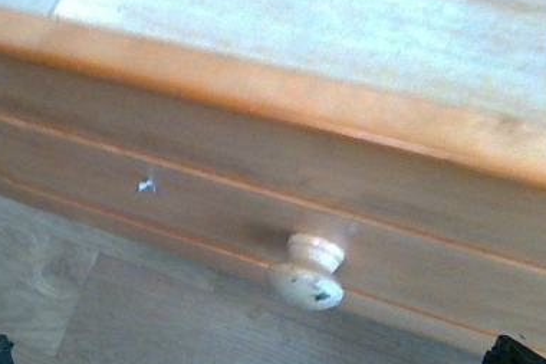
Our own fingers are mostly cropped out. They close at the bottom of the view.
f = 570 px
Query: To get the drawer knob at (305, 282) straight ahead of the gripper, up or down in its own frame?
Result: down
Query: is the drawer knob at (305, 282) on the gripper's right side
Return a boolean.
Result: true
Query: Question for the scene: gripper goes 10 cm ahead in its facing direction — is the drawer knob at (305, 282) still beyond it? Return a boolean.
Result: false
